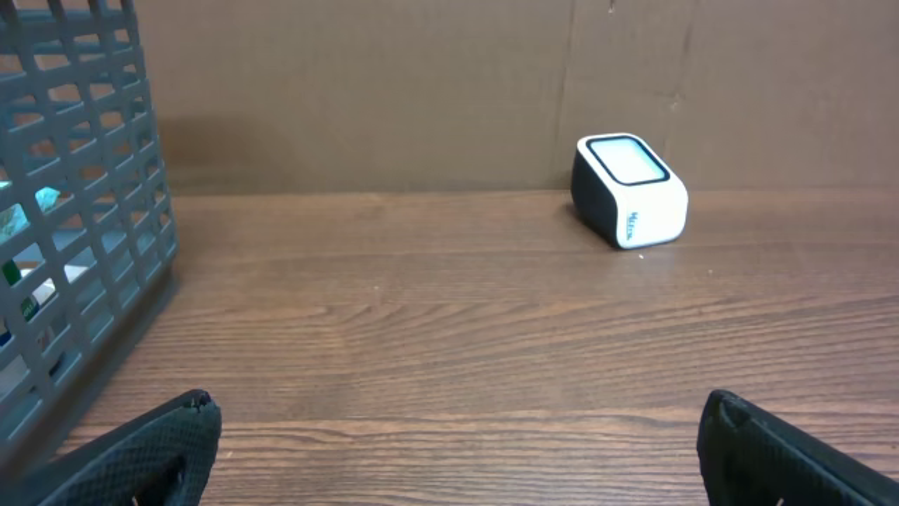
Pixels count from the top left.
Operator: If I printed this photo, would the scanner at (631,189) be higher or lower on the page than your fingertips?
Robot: higher
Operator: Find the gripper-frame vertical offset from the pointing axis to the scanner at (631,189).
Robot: down by 75 mm
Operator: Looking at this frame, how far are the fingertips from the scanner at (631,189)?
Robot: roughly 432 mm
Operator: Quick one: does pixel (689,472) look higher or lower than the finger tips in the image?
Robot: lower
